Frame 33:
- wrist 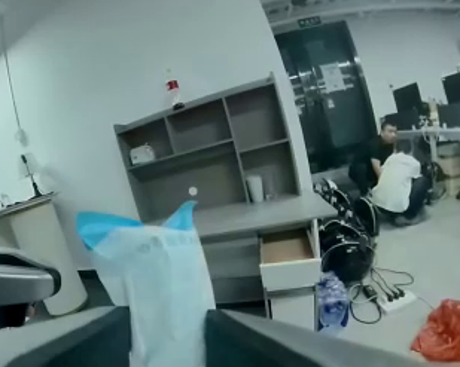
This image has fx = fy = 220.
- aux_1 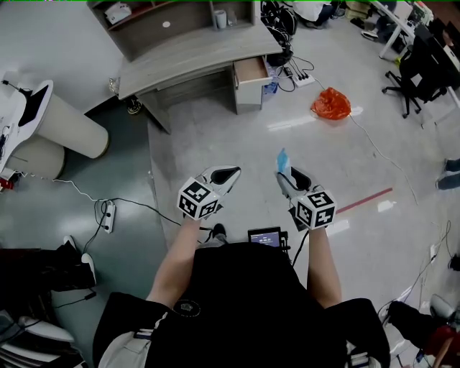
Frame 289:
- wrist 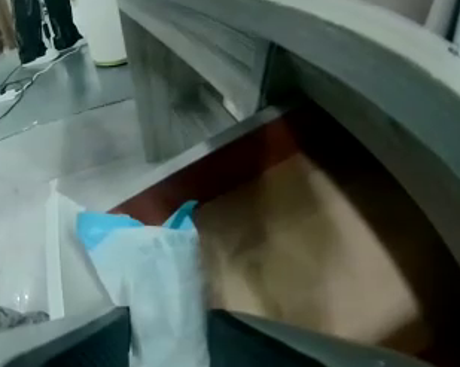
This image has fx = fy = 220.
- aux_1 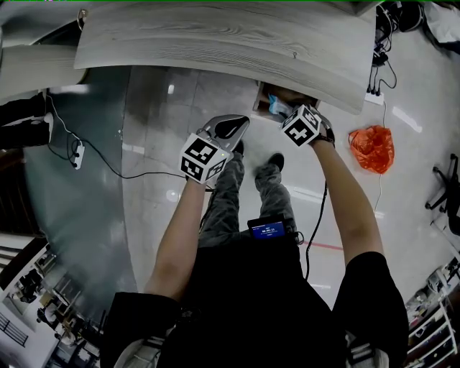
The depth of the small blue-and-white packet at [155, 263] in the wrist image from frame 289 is 9.3 cm.
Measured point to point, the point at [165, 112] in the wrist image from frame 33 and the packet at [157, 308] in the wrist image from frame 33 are 115.2 cm apart.
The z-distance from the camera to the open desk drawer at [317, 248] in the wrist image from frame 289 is 15.6 cm.
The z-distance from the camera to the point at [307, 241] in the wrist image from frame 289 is 15.9 cm.
